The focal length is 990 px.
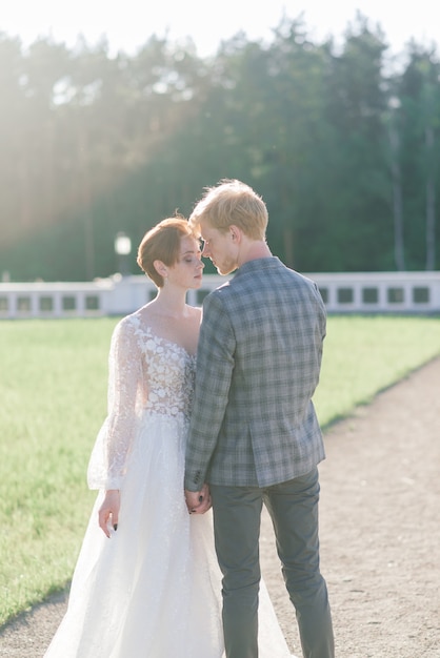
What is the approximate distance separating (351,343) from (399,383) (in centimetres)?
487

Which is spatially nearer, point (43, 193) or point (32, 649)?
point (32, 649)

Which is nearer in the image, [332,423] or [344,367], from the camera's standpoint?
[332,423]

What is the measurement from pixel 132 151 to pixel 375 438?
152 ft

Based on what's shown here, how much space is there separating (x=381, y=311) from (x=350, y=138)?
1174 inches

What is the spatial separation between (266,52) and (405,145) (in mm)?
9510

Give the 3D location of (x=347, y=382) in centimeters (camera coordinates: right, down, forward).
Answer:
(170, 71, 1314)

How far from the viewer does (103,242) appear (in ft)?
184

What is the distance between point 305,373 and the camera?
11.0 ft

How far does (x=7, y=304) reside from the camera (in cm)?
3050

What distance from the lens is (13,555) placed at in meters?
5.63

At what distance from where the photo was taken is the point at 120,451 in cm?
353

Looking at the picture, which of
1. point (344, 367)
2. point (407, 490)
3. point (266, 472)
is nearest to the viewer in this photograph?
point (266, 472)

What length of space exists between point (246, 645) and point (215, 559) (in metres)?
0.39

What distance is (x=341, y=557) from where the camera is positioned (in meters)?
5.65

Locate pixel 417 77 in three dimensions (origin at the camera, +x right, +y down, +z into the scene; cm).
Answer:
(1183, -1511, 5909)

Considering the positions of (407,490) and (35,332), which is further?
(35,332)

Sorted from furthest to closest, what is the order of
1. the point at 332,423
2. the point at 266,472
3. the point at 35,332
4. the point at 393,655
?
the point at 35,332 > the point at 332,423 > the point at 393,655 > the point at 266,472

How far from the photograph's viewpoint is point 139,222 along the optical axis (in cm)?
5612

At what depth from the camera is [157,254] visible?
3.52 metres

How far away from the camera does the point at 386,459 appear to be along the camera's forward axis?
8.60 meters

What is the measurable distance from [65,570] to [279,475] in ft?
7.99

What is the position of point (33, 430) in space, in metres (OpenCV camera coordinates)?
(-1.85, 1.01, 9.78)
